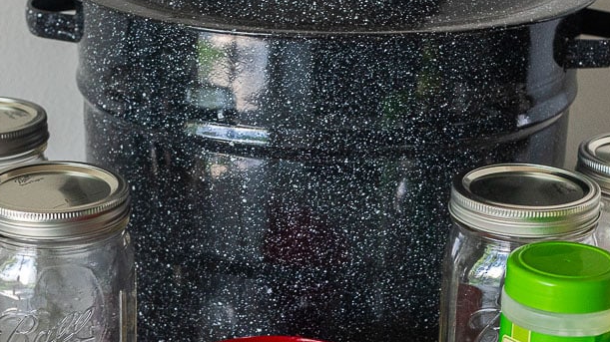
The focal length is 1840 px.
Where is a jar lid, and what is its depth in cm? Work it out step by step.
Location: (524, 200)
Edge pixels: (450, 197), (599, 204)
Span in pixels = √((599 − 450)² + (204 − 197)²) = 149 px
Physical span ≈ 8.8 cm
Distance from the camera = focal length × physical span ÷ span in pixels = 1840 × 8.8 ÷ 149 = 108.7 cm
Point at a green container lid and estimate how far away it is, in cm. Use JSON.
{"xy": [565, 277], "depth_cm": 99.9}
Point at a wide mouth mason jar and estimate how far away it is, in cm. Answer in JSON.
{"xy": [54, 313], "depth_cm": 113.4}
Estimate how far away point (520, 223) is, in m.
1.07
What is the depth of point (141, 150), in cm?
116.7
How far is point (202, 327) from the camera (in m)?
1.19
